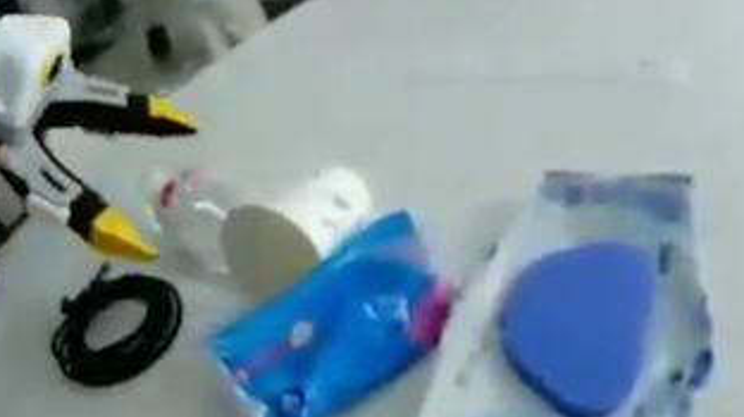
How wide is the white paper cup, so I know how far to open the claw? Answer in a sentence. The white paper cup is approximately 39mm in width.
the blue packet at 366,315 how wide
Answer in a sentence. A grasp on the blue packet at 366,315 requires a jaw opening of about 66mm.
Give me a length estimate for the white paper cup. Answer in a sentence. End to end, the white paper cup spans about 94mm.
